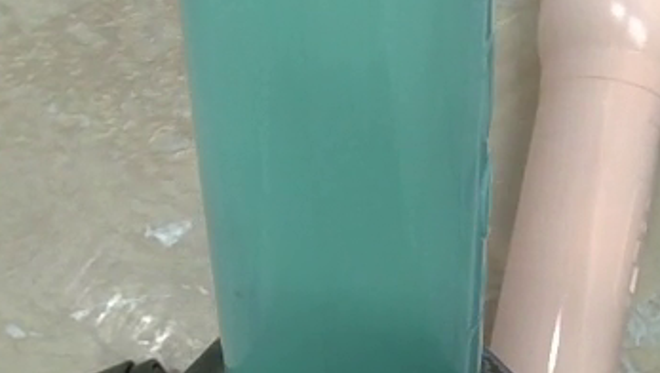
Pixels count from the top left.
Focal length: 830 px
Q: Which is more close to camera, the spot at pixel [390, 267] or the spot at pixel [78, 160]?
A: The spot at pixel [390, 267].
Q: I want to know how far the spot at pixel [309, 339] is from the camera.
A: 84 millimetres.
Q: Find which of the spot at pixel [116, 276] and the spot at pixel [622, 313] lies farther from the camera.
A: The spot at pixel [116, 276].
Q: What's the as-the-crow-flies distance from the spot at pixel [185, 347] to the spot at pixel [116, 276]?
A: 29 millimetres.
